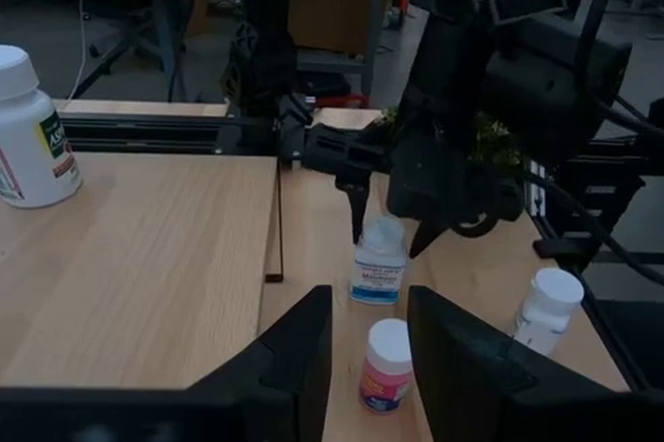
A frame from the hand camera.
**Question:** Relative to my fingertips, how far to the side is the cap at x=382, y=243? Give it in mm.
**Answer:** right: 31

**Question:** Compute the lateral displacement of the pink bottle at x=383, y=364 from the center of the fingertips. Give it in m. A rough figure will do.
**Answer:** right: 0.02

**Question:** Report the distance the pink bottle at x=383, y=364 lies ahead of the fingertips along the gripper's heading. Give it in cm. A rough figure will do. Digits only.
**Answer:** 17

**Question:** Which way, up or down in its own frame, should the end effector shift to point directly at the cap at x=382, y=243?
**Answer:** down

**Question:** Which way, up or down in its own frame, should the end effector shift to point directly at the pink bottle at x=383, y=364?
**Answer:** down

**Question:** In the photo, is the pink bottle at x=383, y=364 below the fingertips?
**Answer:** Yes

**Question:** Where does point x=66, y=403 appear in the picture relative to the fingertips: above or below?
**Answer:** Below

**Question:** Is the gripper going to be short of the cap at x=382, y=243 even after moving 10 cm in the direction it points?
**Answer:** Yes

